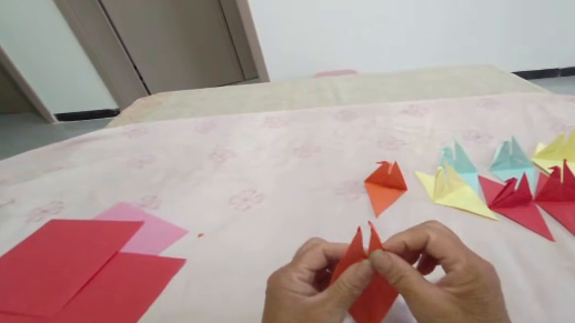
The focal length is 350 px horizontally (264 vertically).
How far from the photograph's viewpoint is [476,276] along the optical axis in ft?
0.769

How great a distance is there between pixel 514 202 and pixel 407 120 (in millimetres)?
301

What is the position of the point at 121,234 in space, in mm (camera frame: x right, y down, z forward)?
(-208, 118, 501)

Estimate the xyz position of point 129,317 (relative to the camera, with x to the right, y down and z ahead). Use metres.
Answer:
(-0.145, 0.190, 0.386)

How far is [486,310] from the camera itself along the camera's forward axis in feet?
0.746

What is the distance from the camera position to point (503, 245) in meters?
0.369

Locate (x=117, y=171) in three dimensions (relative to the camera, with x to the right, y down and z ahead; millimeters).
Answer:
(-284, 15, 641)

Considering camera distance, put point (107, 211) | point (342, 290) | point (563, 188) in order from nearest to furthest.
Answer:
point (342, 290) < point (563, 188) < point (107, 211)

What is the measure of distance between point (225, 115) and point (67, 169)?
0.316 meters

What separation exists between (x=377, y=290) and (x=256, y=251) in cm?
16.4

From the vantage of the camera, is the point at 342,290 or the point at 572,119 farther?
the point at 572,119

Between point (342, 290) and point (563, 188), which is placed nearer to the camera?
point (342, 290)

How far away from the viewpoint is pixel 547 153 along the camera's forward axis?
0.450 m

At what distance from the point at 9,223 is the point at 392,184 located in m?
0.546

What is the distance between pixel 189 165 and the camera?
2.045 ft

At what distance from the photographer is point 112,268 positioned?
17.74 inches

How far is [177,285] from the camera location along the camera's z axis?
16.15 inches

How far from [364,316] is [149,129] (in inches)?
25.65

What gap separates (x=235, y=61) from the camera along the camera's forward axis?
7.308 ft

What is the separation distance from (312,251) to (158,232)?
27.3 centimetres

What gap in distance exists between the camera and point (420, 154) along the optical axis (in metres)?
0.541

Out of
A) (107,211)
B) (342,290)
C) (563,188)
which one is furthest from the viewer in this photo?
(107,211)
